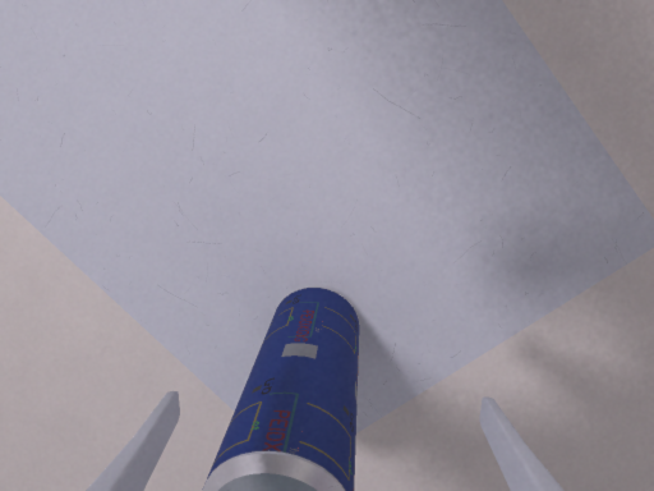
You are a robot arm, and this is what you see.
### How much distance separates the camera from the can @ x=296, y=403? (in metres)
0.164

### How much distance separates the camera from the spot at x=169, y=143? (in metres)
0.242

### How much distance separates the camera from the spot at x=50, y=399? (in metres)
0.312

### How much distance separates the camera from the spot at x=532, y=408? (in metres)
0.280

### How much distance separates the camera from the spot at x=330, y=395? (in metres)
0.175

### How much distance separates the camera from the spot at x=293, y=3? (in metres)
0.213

